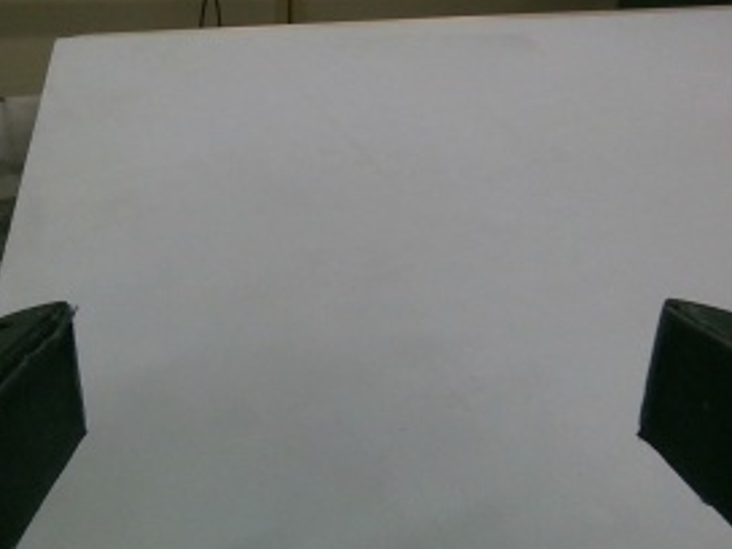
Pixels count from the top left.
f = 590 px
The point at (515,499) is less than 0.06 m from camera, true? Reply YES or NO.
NO.
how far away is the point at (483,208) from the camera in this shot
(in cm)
About 24.6 cm from the camera.
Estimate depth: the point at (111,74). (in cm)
Roughly 32.3 cm from the viewpoint.
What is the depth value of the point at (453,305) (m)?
Looks like 0.198 m.
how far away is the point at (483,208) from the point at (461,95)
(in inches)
Just about 4.6 in.
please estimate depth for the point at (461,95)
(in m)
0.336 m from the camera.
